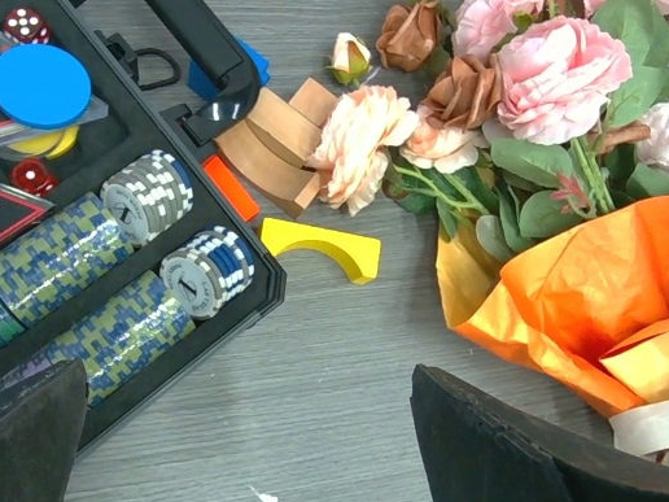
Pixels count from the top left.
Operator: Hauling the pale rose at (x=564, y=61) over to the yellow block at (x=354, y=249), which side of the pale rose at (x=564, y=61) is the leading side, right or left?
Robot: Left.
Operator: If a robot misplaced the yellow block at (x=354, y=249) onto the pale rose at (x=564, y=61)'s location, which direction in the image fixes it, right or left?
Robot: Left.
